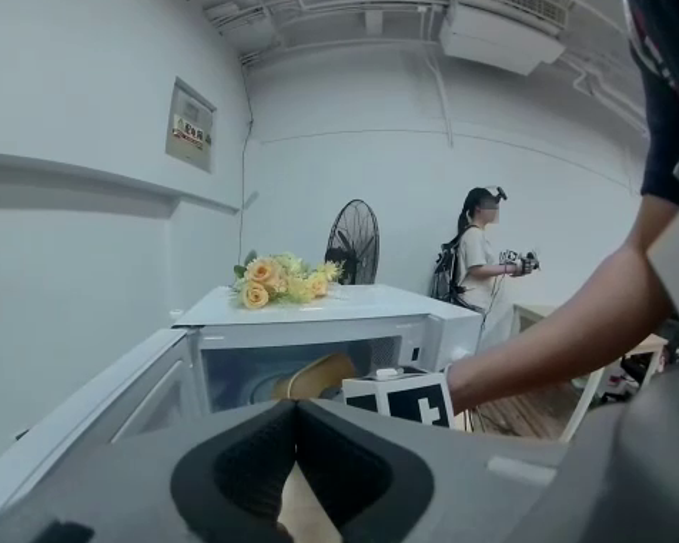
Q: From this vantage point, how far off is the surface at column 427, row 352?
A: 324mm
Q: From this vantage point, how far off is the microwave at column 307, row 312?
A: 282mm
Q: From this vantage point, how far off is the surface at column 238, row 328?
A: 222mm
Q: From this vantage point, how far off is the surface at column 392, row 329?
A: 304mm
